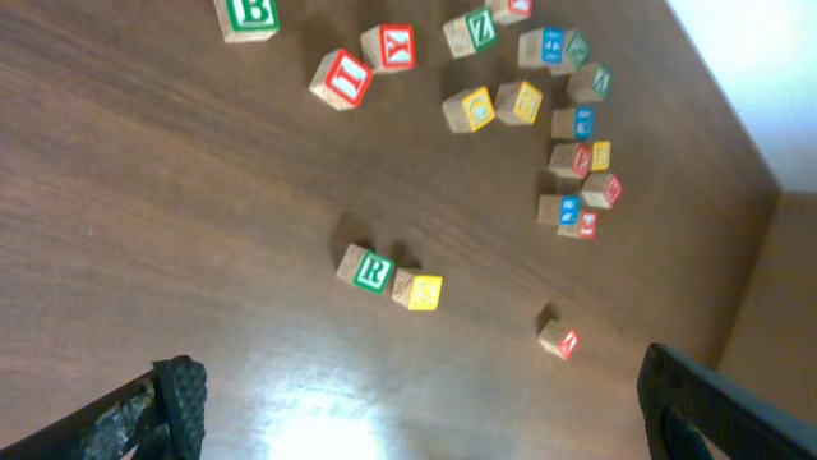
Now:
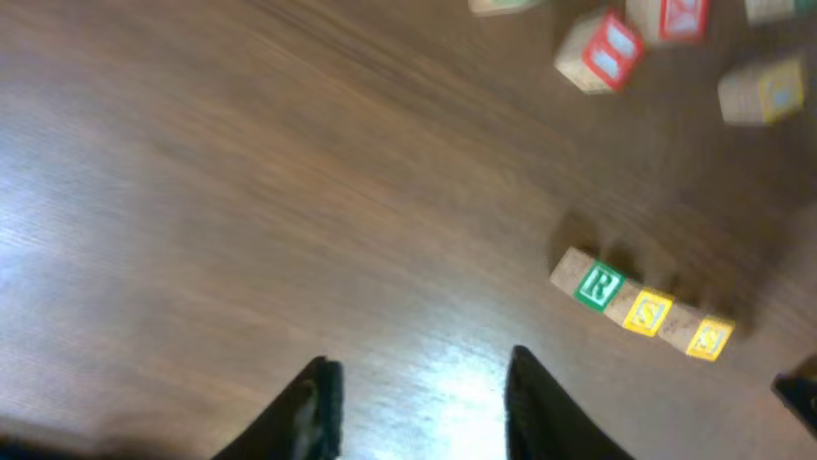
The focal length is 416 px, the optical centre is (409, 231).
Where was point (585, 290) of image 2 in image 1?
[362, 277]
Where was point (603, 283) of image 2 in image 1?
[376, 268]
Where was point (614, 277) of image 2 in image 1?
[385, 263]
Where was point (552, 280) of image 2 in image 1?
[338, 274]
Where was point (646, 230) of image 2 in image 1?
[411, 222]
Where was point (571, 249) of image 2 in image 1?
[351, 246]
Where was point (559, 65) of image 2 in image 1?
[313, 88]
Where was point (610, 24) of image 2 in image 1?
[344, 56]
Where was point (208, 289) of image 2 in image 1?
out of view
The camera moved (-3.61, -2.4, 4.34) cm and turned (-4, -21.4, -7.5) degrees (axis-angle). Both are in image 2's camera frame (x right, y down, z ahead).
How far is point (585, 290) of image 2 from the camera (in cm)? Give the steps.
Same point in image 1: (362, 277)
Lens distortion: small
Corrected for the turn = (362, 277) rotated by (4, 21.4, 7.5) degrees = (516, 252)
Shift in x = 516 - 585 = -69 px
Pixels from centre = 516 - 409 = 107 px
Depth = (focal length × move right - pixels from centre × move ahead) / shift = (416 × (-3.61) - 107 × 4.34) / (-69) = (-1501.76 - 464.38) / (-69) = -1966.14 / (-69) = 28.5 cm
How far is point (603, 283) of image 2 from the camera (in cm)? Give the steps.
Same point in image 1: (376, 268)
Lens distortion: small
Corrected for the turn = (376, 268) rotated by (4, 21.4, 7.5) degrees = (532, 245)
Shift in x = 532 - 603 = -71 px
Pixels from centre = 532 - 409 = 123 px
Depth = (focal length × move right - pixels from centre × move ahead) / shift = (416 × (-3.61) - 123 × 4.34) / (-71) = (-1501.76 - 533.82) / (-71) = -2035.58 / (-71) = 28.7 cm
